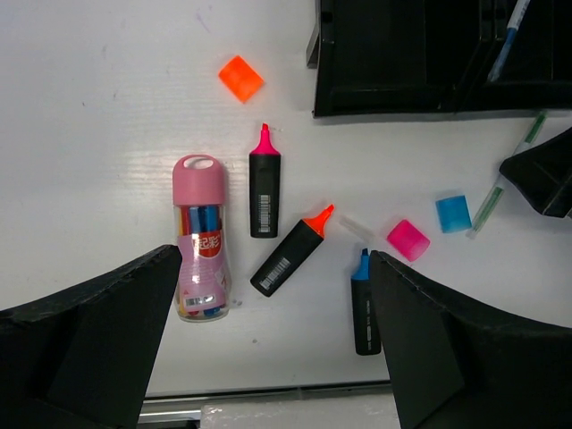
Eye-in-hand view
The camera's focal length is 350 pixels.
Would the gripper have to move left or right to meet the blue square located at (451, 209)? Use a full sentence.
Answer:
Horizontally, the blue square located at (451, 209) is offset from the gripper to the right.
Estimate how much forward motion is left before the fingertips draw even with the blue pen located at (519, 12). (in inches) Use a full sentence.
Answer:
Along where the gripper points, the separation between its tips and the blue pen located at (519, 12) is 9.5 inches.
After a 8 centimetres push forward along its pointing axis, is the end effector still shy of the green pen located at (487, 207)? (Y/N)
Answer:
Y
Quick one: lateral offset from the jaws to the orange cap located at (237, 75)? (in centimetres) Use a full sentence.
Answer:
Relative to the jaws, the side-to-side position of the orange cap located at (237, 75) is 3.7 centimetres left.
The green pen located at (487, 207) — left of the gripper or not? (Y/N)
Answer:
N
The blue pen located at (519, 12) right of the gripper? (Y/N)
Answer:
Y
